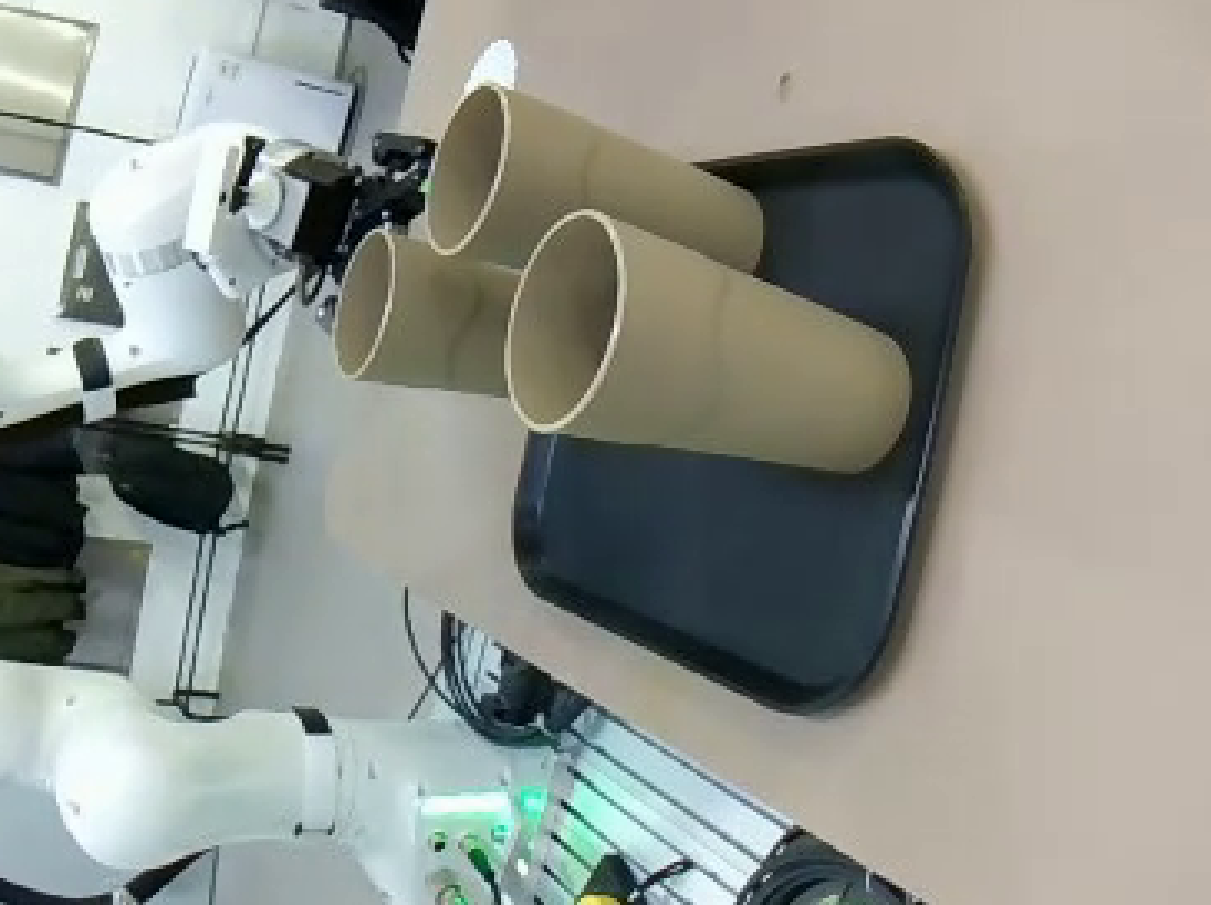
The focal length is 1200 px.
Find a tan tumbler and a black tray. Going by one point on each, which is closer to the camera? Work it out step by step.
Tan tumbler: pixel (645, 343), depth ≈ 41.2 cm
Black tray: pixel (754, 575), depth ≈ 57.1 cm
Depths: 41.2 < 57.1
Closer: tan tumbler
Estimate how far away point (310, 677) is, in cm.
361.5
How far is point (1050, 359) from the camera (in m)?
0.418
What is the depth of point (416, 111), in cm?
107.0
